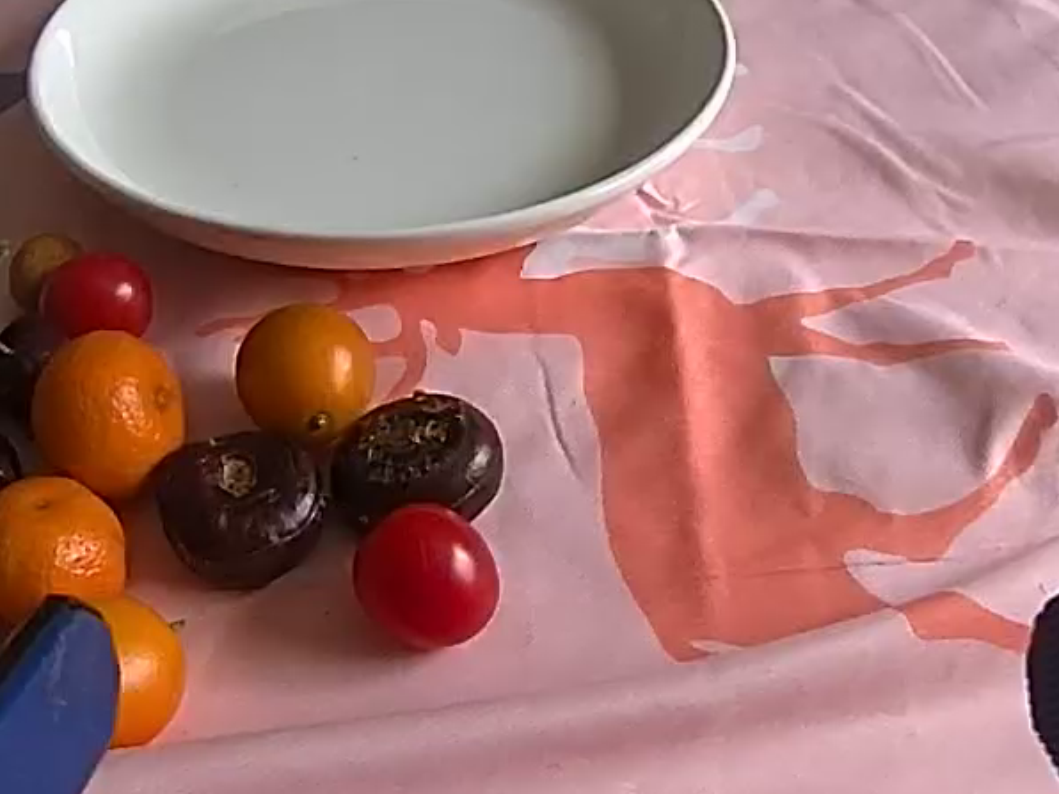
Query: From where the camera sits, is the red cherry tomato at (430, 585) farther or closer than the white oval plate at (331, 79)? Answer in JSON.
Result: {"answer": "closer"}
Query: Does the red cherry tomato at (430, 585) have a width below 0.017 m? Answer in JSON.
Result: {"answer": false}
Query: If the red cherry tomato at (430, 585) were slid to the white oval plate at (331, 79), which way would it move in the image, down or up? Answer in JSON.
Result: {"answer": "up"}
